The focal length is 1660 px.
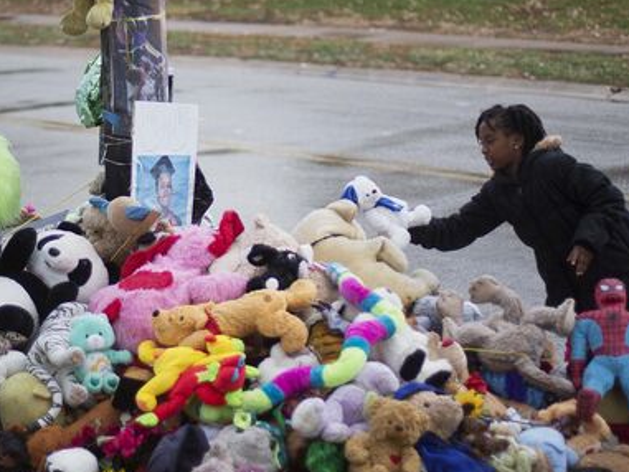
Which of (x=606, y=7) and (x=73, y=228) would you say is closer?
(x=73, y=228)

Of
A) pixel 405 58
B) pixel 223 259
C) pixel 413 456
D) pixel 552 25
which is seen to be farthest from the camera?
pixel 552 25

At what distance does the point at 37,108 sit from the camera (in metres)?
15.9

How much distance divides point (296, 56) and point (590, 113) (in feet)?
17.8

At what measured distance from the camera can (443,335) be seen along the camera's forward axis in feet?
19.0

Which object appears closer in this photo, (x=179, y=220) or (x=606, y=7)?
(x=179, y=220)

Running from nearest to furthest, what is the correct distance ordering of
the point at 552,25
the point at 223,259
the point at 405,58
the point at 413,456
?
the point at 413,456
the point at 223,259
the point at 405,58
the point at 552,25

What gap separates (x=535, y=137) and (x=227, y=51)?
46.6ft

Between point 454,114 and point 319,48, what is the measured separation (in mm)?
5339

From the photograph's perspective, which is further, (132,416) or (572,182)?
(572,182)

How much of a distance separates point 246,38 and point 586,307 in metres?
15.7

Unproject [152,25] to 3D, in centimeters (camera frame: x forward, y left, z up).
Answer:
(672, 66, 86)

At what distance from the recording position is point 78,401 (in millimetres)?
5357

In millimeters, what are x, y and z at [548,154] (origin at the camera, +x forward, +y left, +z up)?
(6434, -906, 316)

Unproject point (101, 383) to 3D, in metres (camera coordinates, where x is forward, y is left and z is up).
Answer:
(5.36, 0.69, -0.48)

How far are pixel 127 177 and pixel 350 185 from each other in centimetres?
90

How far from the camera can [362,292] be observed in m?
5.57

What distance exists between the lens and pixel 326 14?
81.1ft

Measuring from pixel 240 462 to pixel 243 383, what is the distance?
1.19 feet

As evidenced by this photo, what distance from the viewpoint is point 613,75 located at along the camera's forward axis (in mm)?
17344

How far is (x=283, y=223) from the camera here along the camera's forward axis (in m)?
10.4

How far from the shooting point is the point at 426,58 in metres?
18.9

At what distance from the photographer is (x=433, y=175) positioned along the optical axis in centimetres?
1206
